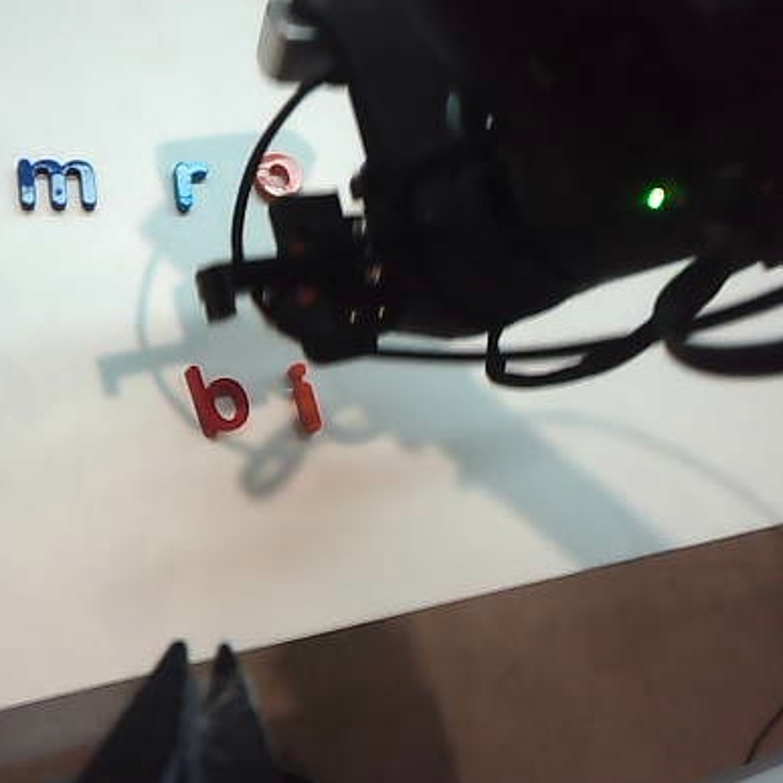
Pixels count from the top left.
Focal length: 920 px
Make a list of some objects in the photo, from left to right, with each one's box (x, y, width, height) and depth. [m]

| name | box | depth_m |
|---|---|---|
| dark blue letter m | [16, 160, 81, 50] | 0.418 |
| red letter b | [184, 366, 65, 73] | 0.402 |
| red letter i | [287, 362, 37, 73] | 0.415 |

